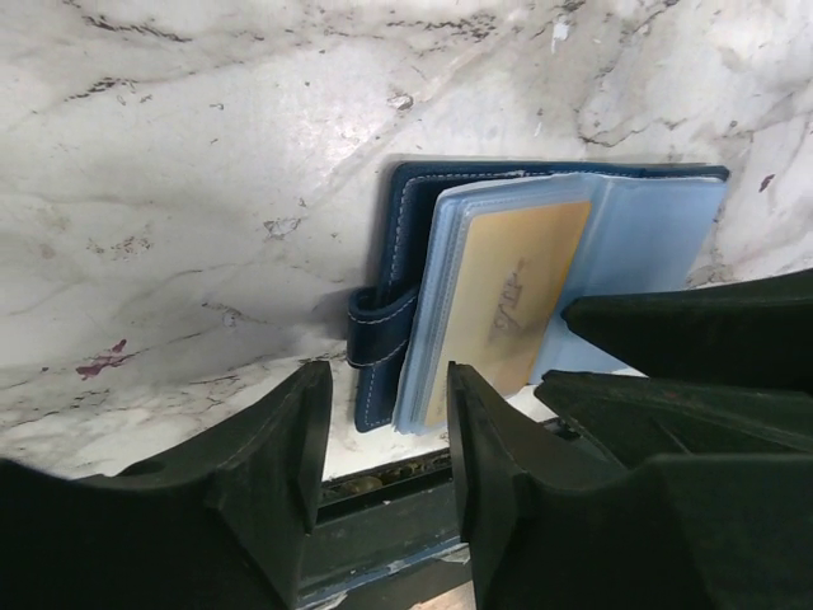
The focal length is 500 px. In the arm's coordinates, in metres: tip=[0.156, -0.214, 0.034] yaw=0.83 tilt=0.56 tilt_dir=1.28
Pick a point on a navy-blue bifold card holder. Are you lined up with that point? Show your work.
Navy-blue bifold card holder: at (382, 308)
Where the gripper would land: (376, 358)
Error right in the picture ≈ 0.006 m
Error up in the picture ≈ 0.012 m
Picture right, in the arm's axes = (cos(yaw), sin(yaw)) = (cos(0.83), sin(0.83)) = (0.675, 0.738)
Picture up, in the arm's axes = (-sin(yaw), cos(yaw)) = (-0.738, 0.675)
Move = error right × picture right + error up × picture up = 0.006 × (0.675, 0.738) + 0.012 × (-0.738, 0.675) = (-0.005, 0.013) m
Target = tip + move = (0.156, -0.214) + (-0.005, 0.013) = (0.151, -0.201) m
Length of the move = √((-0.005)² + 0.013²) = 0.014 m
Lined up (within 0.02 m)? 0.014 < 0.02, so yes
